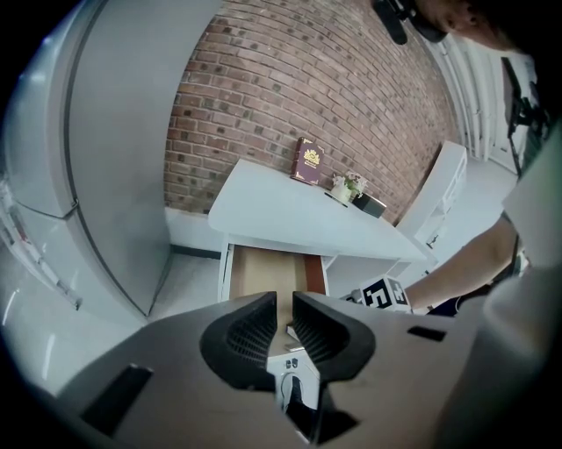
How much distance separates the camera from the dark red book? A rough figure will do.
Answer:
about 636 millimeters
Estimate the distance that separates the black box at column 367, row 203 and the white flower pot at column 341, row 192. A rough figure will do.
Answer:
about 193 millimeters
